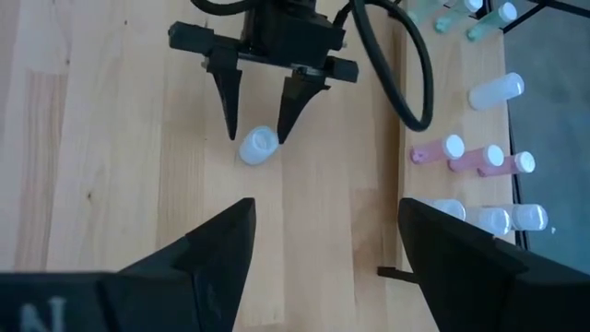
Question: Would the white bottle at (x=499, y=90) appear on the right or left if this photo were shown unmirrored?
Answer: right

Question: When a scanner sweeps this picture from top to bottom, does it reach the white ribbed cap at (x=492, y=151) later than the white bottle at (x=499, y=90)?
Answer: yes

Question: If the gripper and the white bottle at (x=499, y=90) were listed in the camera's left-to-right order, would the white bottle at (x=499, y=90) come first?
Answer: no

